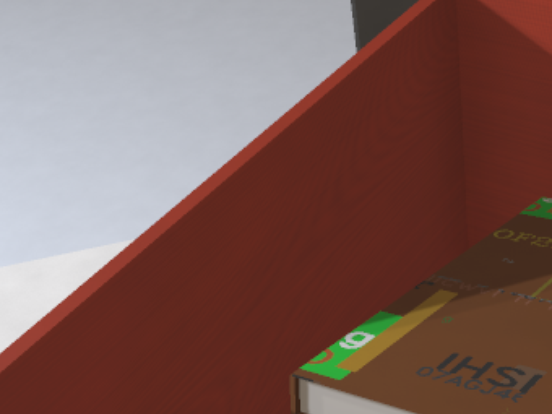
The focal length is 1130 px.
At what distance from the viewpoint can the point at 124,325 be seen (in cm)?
40.0

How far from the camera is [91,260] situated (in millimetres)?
763

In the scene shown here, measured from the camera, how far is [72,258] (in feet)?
2.518

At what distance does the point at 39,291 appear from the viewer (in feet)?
2.442

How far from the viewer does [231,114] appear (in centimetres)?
260.2

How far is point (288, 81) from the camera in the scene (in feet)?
8.802
